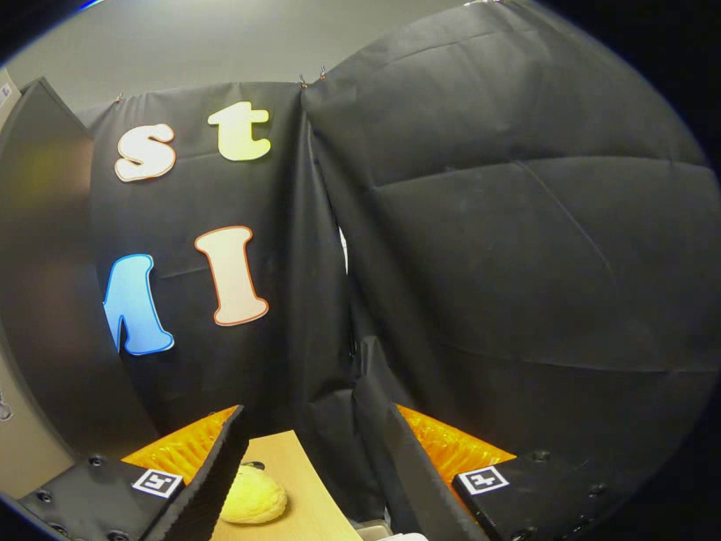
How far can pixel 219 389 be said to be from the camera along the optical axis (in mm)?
696

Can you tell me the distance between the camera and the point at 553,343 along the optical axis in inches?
15.29

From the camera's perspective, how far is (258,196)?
816mm

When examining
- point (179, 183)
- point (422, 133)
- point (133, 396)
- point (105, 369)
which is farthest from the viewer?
point (179, 183)

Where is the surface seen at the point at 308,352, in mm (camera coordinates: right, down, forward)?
(-156, 288, 826)

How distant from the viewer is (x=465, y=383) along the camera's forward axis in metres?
0.529

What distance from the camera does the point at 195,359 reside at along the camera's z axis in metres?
0.666

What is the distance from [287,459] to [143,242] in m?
0.773

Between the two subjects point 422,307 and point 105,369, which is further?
point 422,307

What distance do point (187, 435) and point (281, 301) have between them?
775 mm

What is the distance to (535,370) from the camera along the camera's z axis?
0.409 m

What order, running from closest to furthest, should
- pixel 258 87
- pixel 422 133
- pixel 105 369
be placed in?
pixel 105 369 < pixel 422 133 < pixel 258 87

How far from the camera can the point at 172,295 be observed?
25.38 inches

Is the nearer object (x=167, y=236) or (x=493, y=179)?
(x=493, y=179)

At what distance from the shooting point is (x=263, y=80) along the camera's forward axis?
86.4 centimetres

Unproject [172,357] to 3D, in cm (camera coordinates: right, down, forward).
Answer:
(-51.8, 27.0, 62.2)

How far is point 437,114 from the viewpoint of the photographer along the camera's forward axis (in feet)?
1.675

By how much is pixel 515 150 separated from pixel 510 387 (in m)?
0.491

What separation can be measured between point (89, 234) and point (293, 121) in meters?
0.824

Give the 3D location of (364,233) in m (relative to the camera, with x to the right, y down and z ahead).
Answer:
(0.011, -0.112, 0.738)

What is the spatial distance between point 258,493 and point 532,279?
66.7 cm

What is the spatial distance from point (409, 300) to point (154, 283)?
66.9 cm

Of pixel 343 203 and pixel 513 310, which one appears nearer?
pixel 513 310
